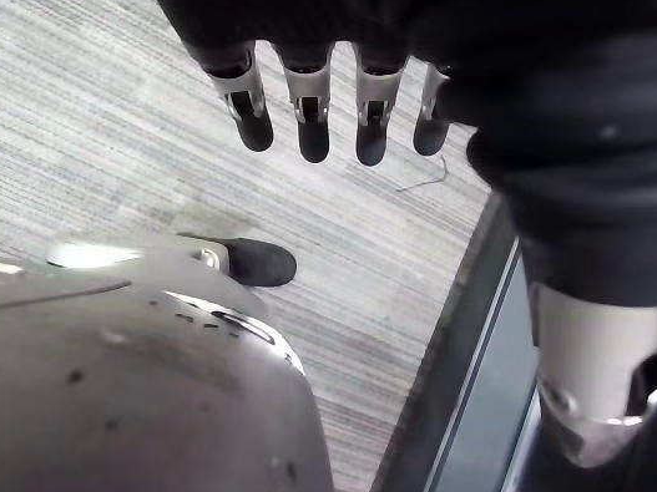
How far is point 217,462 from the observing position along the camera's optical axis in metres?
0.06

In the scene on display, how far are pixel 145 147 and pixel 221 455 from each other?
1.588 feet

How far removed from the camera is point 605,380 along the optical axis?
0.07 metres

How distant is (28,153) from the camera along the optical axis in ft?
1.48

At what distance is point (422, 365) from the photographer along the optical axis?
501 millimetres

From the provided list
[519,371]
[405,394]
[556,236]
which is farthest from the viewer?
[405,394]

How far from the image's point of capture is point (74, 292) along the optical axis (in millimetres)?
107

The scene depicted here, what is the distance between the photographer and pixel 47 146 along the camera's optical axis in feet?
1.49

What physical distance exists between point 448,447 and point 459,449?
0.040 feet

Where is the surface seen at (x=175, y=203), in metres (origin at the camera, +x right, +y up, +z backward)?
(-0.185, 0.051, -0.474)

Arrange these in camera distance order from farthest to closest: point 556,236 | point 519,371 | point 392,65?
point 519,371, point 392,65, point 556,236

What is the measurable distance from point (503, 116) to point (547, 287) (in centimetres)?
3.5

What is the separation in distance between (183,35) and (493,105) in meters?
0.08

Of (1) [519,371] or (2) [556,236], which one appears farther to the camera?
(1) [519,371]

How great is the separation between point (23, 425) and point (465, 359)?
0.42m

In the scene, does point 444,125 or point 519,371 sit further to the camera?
point 519,371

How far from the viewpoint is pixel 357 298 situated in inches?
19.65

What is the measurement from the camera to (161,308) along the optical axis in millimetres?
137

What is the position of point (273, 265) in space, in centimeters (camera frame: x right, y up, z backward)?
(-6.7, -2.5, -47.1)

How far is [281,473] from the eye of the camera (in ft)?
0.23

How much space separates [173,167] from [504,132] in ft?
1.55

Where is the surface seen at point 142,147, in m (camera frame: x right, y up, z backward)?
(-0.221, 0.117, -0.470)
